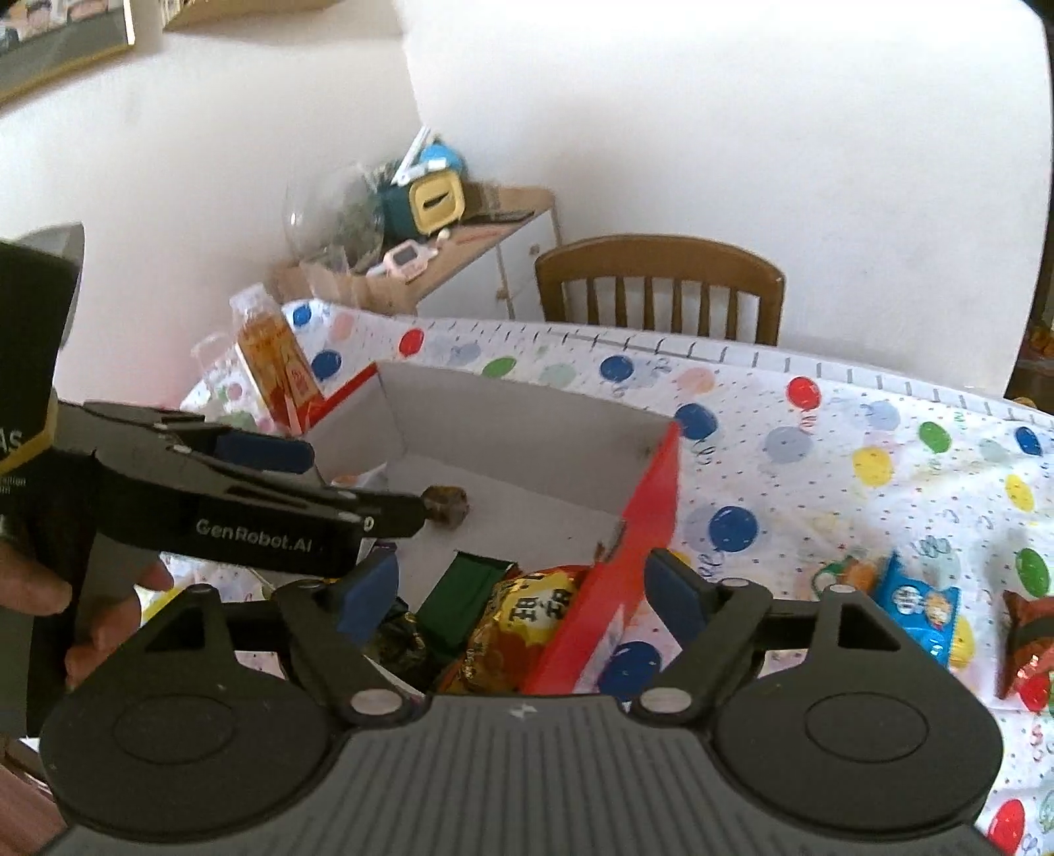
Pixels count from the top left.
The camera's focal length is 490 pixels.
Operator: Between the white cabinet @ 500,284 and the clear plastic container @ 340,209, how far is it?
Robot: Approximately 36.6 centimeters.
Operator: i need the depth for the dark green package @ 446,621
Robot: 31.5 centimeters.
